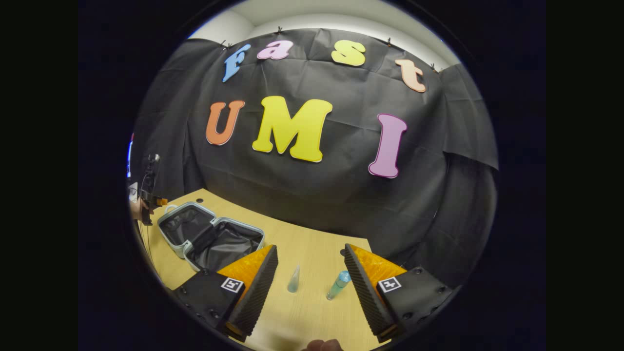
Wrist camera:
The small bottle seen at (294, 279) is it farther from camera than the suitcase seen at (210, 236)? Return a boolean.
false
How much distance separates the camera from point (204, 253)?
around 15.3 in
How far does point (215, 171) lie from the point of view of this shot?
around 33.3 in
